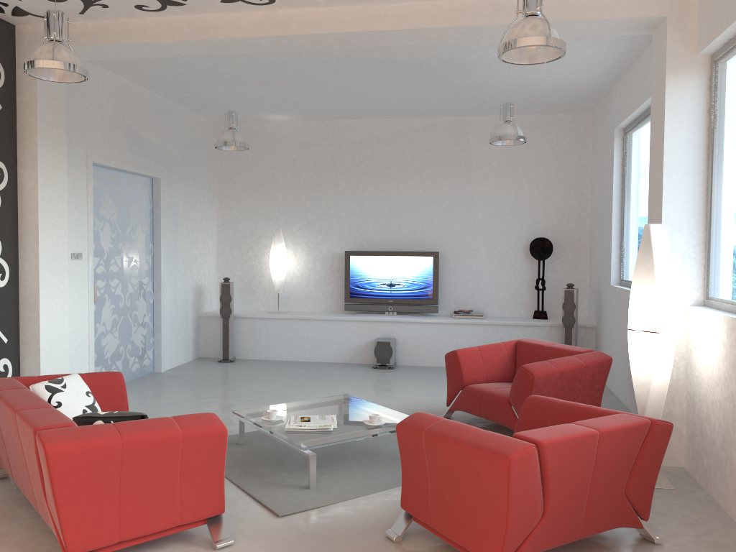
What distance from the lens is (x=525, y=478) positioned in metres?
2.84

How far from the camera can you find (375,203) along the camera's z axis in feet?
30.8

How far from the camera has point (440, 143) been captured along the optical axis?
362 inches

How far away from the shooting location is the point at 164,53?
5616 mm

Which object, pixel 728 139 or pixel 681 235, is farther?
pixel 681 235

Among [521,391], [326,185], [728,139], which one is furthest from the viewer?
[326,185]

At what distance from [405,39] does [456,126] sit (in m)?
4.06

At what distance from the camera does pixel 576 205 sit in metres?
8.89

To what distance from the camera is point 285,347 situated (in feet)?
29.8

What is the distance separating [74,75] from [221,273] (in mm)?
5689

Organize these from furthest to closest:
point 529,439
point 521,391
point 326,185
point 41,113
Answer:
point 326,185 → point 41,113 → point 521,391 → point 529,439

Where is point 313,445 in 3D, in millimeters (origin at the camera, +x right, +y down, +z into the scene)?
(-359, 1120, 4218)

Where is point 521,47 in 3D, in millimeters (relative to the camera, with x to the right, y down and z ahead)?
(844, -1259, 3504)

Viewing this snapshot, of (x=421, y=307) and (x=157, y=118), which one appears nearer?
(x=157, y=118)

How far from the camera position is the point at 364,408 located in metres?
5.20

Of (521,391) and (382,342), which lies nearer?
(521,391)

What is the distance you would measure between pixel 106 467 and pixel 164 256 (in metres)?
5.46

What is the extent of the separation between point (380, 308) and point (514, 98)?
3.37 metres

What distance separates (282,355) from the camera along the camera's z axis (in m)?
9.08

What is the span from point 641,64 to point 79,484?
233 inches

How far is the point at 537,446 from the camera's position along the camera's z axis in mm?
2872

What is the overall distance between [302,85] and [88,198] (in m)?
2.71

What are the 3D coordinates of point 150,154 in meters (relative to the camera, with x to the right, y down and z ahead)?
(-2.66, -1.49, 7.81)
